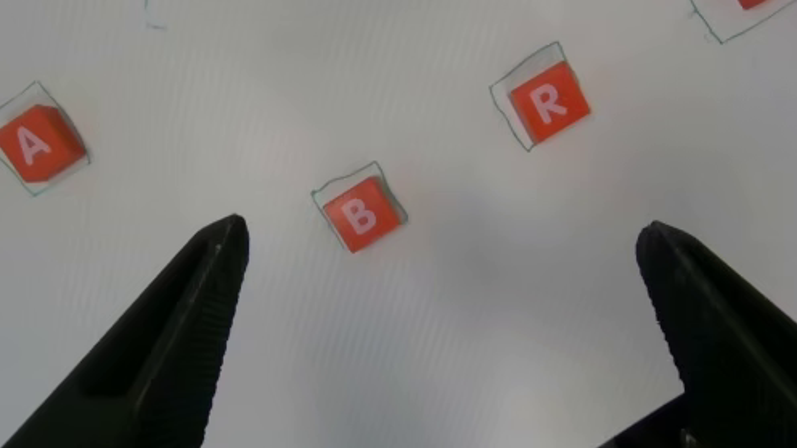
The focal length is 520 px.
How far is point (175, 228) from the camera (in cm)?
28.6
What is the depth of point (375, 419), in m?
0.302
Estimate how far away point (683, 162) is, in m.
0.273
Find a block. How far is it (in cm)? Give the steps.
Position in the image: (39, 142)
Edge pixels: (21, 115), (58, 171)
Size in the image = sqrt((58 - 21)^2 + (171 - 115)^2) = 67 px
True size ≈ 3.3 cm
Depth = focal length * true size / size in the image = 520 * 3.3 / 67 = 25.6 cm
